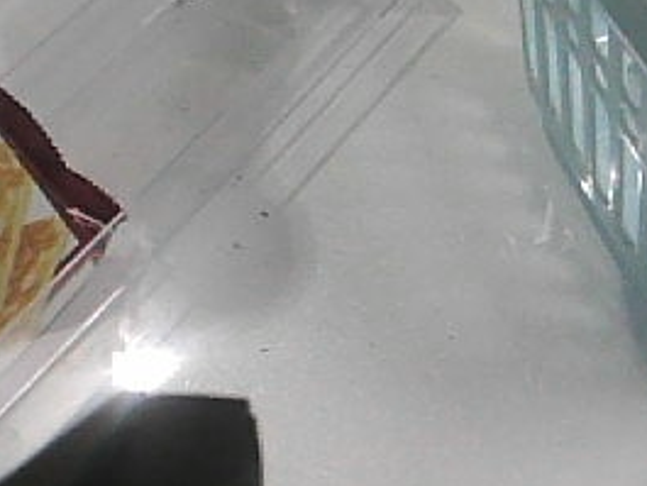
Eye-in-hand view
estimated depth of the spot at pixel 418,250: 425 mm.
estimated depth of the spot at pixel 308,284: 422 mm.
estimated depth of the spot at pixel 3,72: 493 mm.
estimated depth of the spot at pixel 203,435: 109 mm.
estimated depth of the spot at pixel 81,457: 102 mm.
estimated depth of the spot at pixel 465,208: 432 mm.
